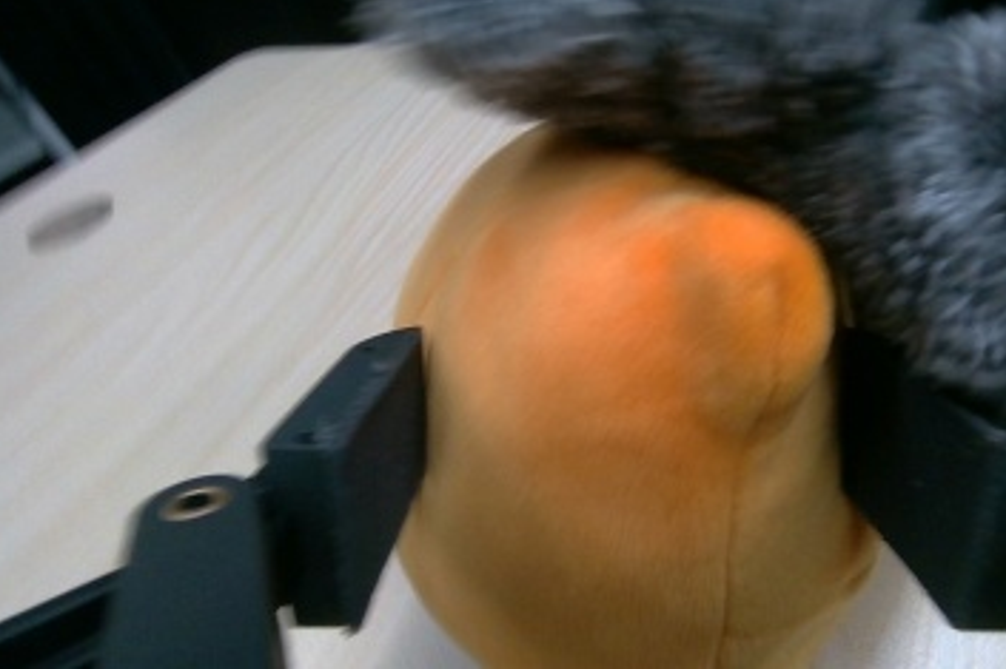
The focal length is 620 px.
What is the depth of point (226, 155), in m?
0.40
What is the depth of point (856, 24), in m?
0.08
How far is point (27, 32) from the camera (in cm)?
143.1
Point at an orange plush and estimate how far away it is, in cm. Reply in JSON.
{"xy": [636, 533], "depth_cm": 7.5}
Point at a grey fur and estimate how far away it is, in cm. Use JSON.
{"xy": [956, 140], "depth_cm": 8.1}
